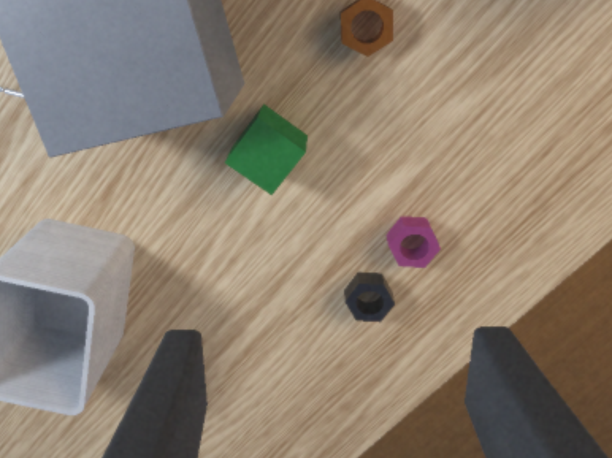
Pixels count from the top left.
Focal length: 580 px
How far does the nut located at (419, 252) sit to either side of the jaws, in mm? 83 mm to the right.
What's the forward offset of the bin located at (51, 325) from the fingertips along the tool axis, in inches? ~10.9 in.
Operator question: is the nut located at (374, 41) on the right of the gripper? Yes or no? Yes.
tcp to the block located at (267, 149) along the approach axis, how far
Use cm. ~23.7 cm.
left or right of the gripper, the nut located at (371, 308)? Right.
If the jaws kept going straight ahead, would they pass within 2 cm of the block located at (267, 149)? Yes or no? No.
